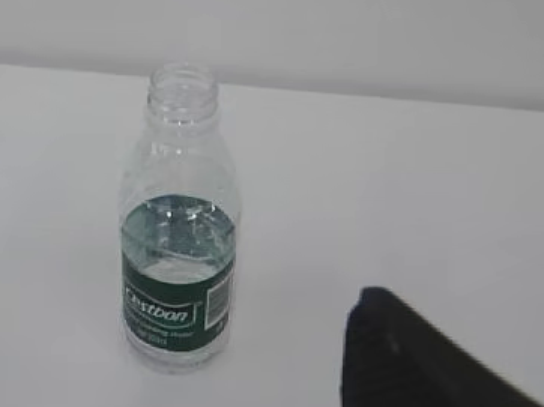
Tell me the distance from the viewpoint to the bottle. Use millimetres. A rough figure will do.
324
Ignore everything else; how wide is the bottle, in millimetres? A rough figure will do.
55
